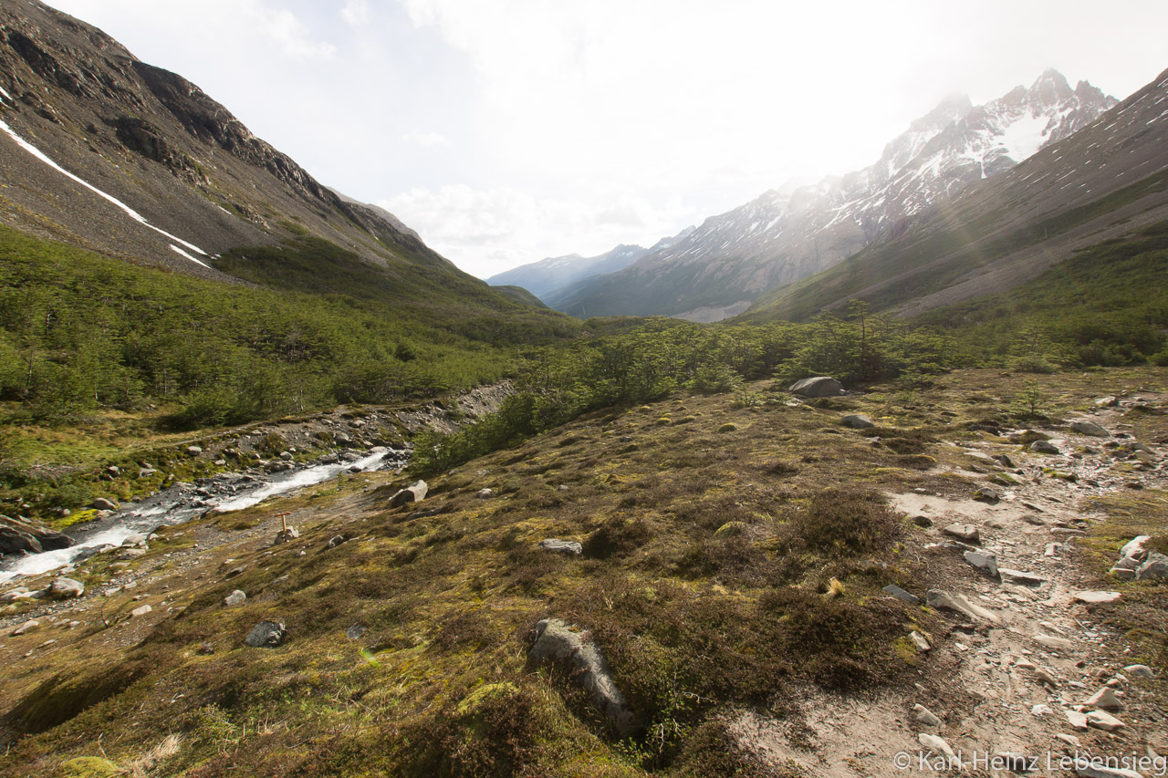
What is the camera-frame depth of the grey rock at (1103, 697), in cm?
383.6
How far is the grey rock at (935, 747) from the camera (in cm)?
369.7
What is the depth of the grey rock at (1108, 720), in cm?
364.8
